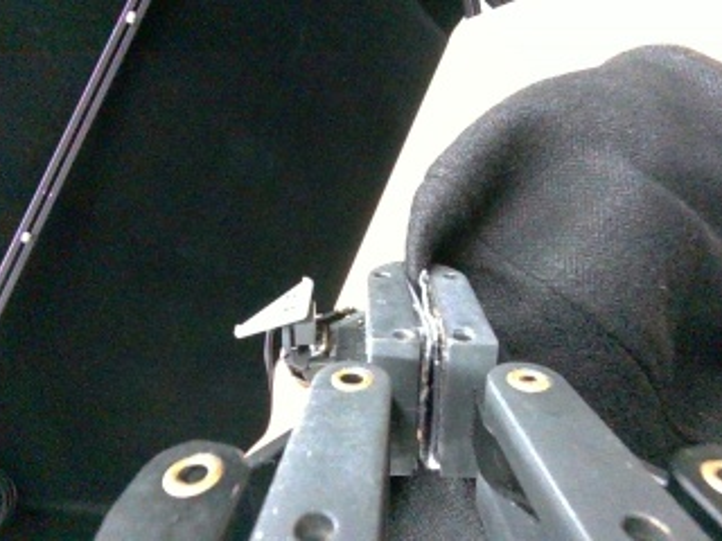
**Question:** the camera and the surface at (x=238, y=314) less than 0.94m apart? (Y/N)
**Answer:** N

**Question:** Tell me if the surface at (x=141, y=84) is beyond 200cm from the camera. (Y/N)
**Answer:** N

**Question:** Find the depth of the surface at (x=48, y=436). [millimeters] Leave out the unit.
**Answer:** 1230

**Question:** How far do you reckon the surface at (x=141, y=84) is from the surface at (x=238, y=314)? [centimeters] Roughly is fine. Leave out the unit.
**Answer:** 64

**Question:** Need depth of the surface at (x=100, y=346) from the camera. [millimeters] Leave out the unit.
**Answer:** 1244

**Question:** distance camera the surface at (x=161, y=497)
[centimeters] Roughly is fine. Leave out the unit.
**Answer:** 5

